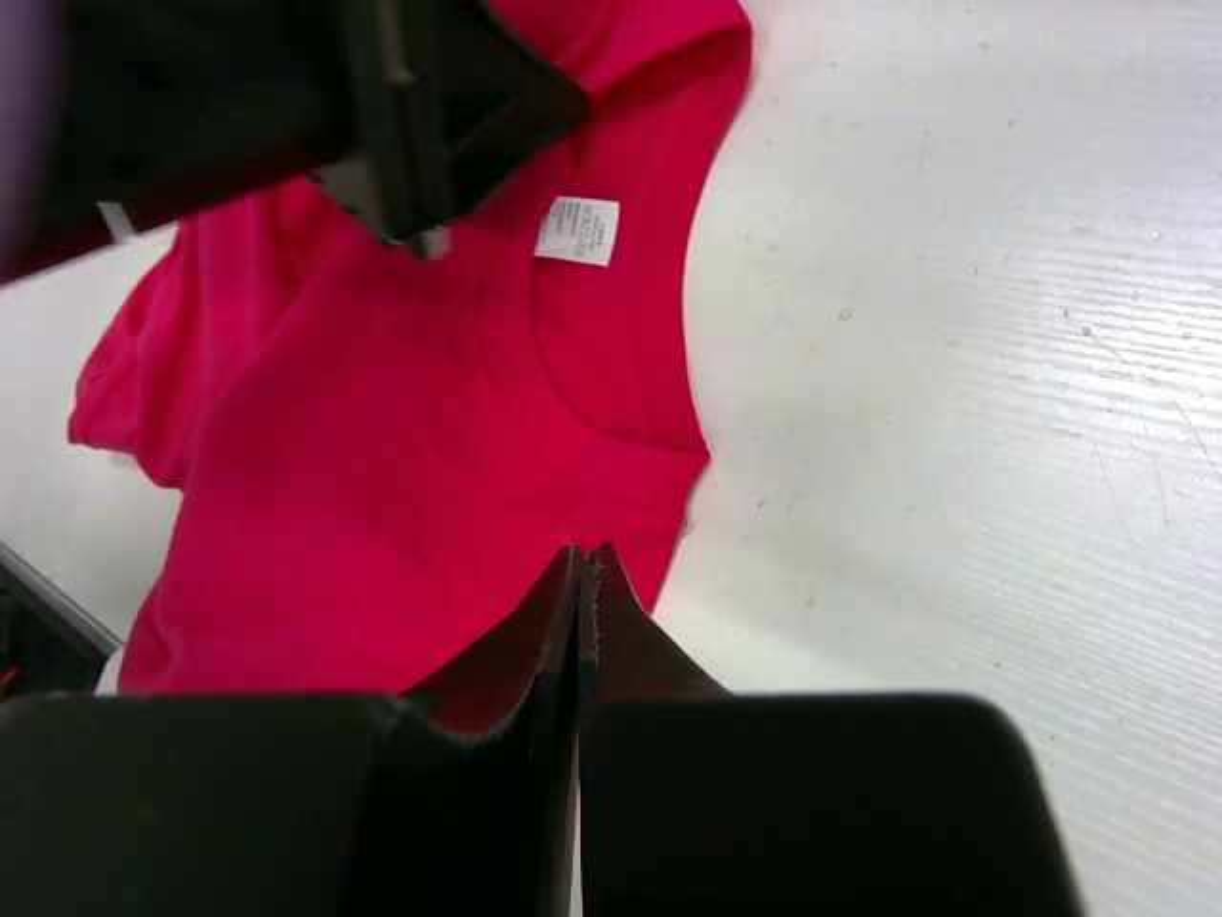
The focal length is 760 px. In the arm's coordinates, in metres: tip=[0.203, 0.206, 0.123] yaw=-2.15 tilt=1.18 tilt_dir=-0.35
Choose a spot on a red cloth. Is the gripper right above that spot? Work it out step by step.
Red cloth: pixel (384, 428)
Where the gripper would land: (752, 593)
Error right in the picture ≈ -0.128 m
Error up in the picture ≈ 0.064 m
Picture right, in the arm's axes = (cos(yaw), sin(yaw)) = (cos(-2.15), sin(-2.15)) = (-0.547, -0.837)
Picture up, in the arm's axes = (-sin(yaw), cos(yaw)) = (0.837, -0.547)
Move = error right · picture right + error up · picture up = -0.128 · (-0.547, -0.837) + 0.064 · (0.837, -0.547) = (0.124, 0.072) m
Target = tip + move = (0.203, 0.206) + (0.124, 0.072) = (0.327, 0.278) m
Length of the move = √(0.124² + 0.072²) = 0.143 m
Lined up (within 0.02 m)? 0.143 ≥ 0.02, so no
